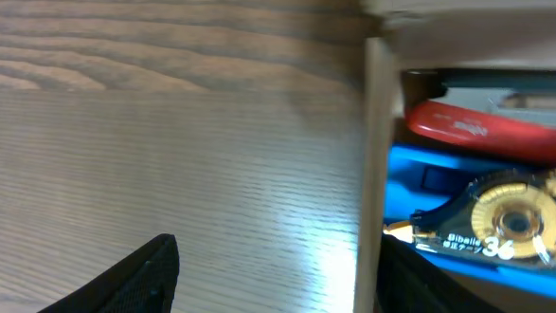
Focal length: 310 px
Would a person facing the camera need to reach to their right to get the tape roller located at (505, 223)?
no

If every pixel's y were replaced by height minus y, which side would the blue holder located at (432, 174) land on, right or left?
right

